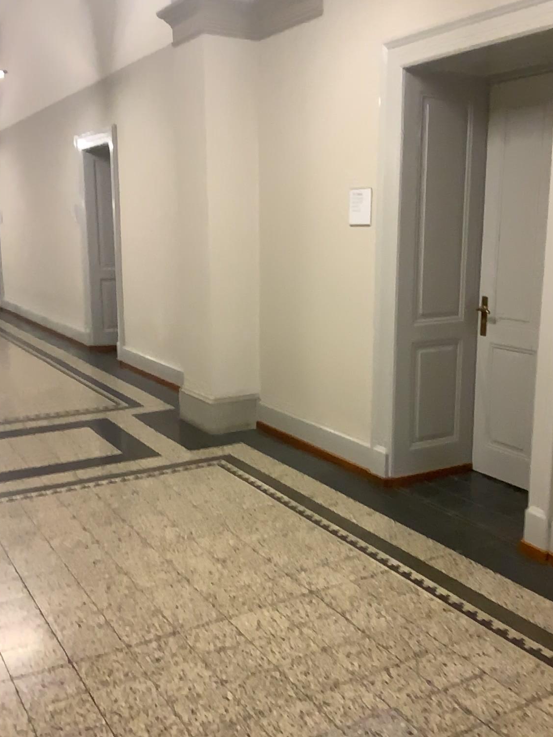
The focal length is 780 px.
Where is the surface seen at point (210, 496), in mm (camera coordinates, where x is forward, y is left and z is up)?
(4411, 370, -724)

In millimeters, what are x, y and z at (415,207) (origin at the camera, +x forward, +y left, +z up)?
(4406, -791, 913)

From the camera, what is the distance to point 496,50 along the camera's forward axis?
3748mm

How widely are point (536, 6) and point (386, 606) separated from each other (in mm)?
2599

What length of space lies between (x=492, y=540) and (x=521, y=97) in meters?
2.40

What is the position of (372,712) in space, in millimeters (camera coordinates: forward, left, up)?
(2435, -300, -1083)

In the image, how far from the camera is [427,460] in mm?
4692

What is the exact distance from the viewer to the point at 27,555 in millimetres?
3601

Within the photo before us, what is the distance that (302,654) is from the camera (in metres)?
2.77

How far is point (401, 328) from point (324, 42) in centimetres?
191

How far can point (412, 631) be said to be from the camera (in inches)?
115

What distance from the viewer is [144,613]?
10.0 feet

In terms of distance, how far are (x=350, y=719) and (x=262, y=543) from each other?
1402mm

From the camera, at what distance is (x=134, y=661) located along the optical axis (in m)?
2.73

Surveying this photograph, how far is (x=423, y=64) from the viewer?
4.10 meters

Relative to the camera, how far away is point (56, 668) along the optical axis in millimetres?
2682

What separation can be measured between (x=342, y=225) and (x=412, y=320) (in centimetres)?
76

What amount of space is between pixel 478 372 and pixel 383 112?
1.62 m
